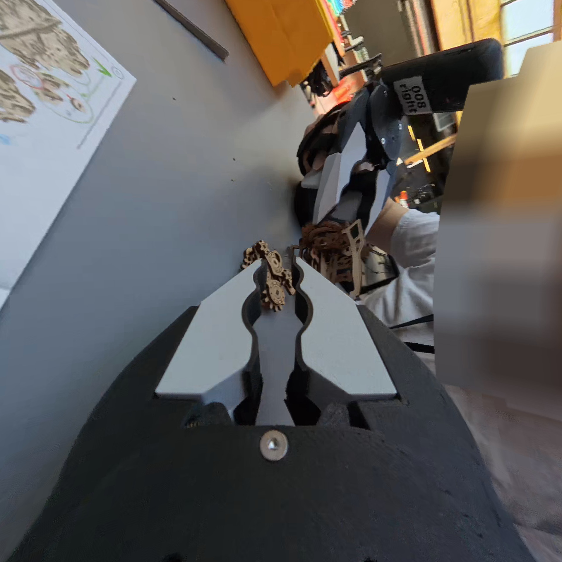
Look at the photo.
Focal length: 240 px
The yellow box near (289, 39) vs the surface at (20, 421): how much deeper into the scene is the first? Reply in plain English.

The yellow box near (289, 39) is farther from the camera than the surface at (20, 421) by 0.259 m.

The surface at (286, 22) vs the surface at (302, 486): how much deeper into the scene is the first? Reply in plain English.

The surface at (286, 22) is farther from the camera than the surface at (302, 486) by 0.277 m.

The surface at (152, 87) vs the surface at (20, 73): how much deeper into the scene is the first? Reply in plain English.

The surface at (152, 87) is farther from the camera than the surface at (20, 73) by 0.062 m.

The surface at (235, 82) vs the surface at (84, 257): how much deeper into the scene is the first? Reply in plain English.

The surface at (235, 82) is farther from the camera than the surface at (84, 257) by 0.173 m.

